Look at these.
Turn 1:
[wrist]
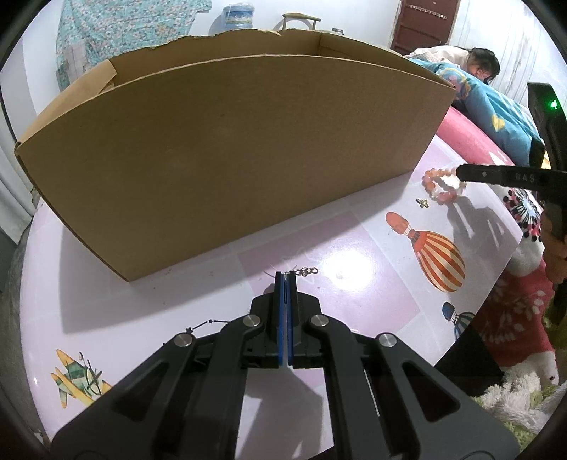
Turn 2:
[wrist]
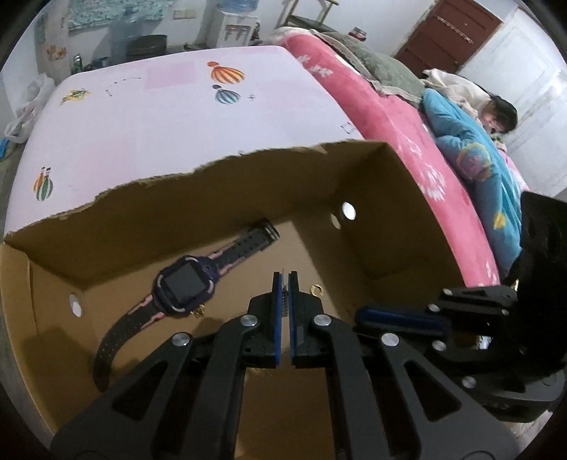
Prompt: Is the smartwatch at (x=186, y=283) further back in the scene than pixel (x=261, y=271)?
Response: no

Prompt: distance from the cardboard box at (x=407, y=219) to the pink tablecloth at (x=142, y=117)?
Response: around 13.3 in

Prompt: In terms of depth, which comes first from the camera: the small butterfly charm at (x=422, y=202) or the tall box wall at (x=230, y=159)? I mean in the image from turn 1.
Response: the tall box wall

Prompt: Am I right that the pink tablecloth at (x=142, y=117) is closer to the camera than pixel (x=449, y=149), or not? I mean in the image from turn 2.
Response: yes

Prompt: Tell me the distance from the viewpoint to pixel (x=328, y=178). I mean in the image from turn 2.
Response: around 7.5 in

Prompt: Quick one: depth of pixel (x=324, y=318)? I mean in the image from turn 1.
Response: around 3.1 in

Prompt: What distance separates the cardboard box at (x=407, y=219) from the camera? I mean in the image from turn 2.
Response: around 6.8 in

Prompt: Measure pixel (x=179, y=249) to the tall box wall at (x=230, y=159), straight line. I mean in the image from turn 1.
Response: around 2.6 in

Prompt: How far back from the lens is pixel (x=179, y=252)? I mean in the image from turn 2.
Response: around 6.9 in

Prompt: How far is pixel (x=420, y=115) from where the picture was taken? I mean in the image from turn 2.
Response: around 23.6 in

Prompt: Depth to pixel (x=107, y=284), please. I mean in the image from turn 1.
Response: around 4.3 in

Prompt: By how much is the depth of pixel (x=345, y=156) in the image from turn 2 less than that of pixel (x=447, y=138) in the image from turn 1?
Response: 3.9 in

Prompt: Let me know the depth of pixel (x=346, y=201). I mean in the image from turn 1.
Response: around 6.9 in

